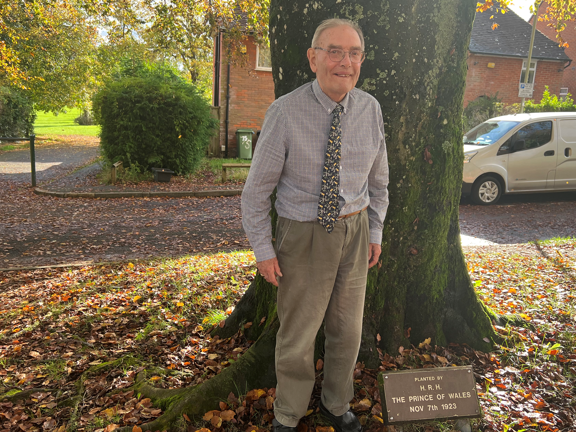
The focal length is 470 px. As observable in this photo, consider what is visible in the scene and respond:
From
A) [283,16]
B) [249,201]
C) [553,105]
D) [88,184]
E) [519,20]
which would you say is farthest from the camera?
[519,20]

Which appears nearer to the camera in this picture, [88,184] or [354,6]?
[354,6]

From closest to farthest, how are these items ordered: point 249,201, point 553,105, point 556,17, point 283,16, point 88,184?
point 249,201
point 283,16
point 556,17
point 88,184
point 553,105

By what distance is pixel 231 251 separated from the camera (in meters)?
7.13

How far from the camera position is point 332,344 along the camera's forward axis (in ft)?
8.79

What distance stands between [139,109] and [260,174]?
11844mm

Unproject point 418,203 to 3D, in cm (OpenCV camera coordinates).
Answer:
(89, -9, 316)

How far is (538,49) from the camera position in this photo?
949 inches

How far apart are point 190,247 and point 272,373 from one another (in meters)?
4.59

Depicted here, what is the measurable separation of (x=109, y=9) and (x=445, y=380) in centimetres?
763

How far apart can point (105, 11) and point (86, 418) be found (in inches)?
269

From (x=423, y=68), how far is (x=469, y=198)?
28.9 feet

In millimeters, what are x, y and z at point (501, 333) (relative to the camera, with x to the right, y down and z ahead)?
(1645, 903, 3622)

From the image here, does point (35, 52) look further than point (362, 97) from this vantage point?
Yes

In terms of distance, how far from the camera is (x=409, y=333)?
337cm

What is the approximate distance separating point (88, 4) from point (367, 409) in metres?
7.99

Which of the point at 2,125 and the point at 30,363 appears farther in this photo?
the point at 2,125

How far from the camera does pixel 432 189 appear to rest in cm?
317

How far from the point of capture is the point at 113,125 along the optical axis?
13.3 m

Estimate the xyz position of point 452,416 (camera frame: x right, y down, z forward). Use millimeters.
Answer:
(905, 1101, 2603)

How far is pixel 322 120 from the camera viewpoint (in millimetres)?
2356

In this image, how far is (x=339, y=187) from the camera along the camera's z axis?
237 centimetres

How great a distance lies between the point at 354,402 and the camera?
2.94 m
